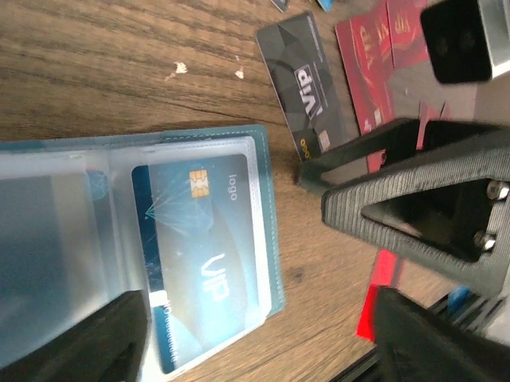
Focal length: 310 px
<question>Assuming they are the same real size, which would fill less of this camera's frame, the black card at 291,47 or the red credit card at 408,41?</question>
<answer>The red credit card</answer>
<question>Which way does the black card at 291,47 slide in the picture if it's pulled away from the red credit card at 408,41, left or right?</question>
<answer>Left</answer>
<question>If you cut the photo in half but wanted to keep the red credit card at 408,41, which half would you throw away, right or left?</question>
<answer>Left</answer>
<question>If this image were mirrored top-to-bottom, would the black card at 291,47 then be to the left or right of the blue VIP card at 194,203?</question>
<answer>Right</answer>
